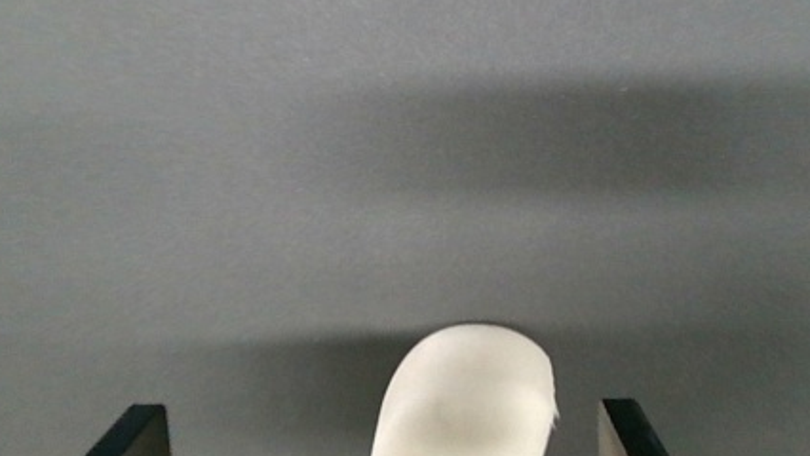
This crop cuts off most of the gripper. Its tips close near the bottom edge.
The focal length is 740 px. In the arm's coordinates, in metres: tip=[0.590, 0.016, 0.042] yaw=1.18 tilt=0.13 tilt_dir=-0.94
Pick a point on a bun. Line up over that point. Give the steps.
Bun: at (464, 453)
Spot straight below the gripper: (403, 380)
Offset right in the image ≈ 0.017 m
Offset up in the image ≈ -0.012 m
Image right, in the arm's axes = (cos(yaw), sin(yaw)) = (cos(1.18), sin(1.18)) = (0.381, 0.925)
Image up, in the arm's axes = (-sin(yaw), cos(yaw)) = (-0.925, 0.381)
Move = offset right × image right + offset up × image up = 0.017 × (0.381, 0.925) + (-0.012) × (-0.925, 0.381) = (0.018, 0.011) m
Goal = tip + move = (0.590, 0.016) + (0.018, 0.011) = (0.608, 0.027) m
Distance to move = √(0.018² + 0.011²) = 0.021 m
Lined up already (within 0.02 m)? 0.021 ≥ 0.02, so no
